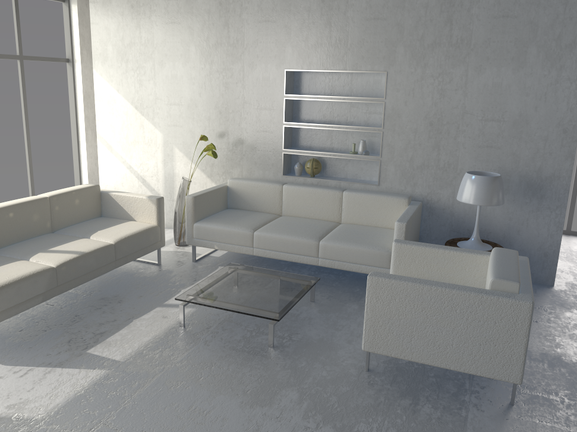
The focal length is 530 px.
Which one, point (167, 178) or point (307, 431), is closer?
point (307, 431)

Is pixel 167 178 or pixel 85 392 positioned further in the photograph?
pixel 167 178

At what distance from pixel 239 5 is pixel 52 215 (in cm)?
249

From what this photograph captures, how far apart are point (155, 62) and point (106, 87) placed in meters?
0.68

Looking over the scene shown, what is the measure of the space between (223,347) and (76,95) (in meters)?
4.78

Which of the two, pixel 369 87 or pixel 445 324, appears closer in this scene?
pixel 445 324

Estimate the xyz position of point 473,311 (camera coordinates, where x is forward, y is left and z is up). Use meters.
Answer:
(2.60, -0.91, -0.47)

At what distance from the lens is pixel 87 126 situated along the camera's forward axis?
6.76m

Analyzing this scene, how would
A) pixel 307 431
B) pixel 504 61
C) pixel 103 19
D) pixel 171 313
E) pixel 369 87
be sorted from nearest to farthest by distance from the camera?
1. pixel 307 431
2. pixel 171 313
3. pixel 504 61
4. pixel 369 87
5. pixel 103 19

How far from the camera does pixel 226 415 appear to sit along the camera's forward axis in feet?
8.32

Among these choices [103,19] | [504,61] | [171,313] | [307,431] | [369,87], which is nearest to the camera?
[307,431]

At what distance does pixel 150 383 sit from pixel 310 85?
125 inches

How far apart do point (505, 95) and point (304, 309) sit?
2306 mm

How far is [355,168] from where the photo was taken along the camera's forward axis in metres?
4.96

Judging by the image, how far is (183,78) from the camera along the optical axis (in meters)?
5.19

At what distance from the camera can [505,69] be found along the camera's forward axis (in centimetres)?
412

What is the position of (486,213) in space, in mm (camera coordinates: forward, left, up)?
(4409, -1648, 22)

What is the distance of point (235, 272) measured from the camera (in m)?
3.89

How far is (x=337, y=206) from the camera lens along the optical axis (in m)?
4.63

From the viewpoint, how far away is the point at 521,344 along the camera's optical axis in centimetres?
255

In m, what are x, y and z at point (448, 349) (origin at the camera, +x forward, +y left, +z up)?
(2.69, -0.81, -0.68)

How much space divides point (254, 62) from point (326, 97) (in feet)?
2.53

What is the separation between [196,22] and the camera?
16.4 ft
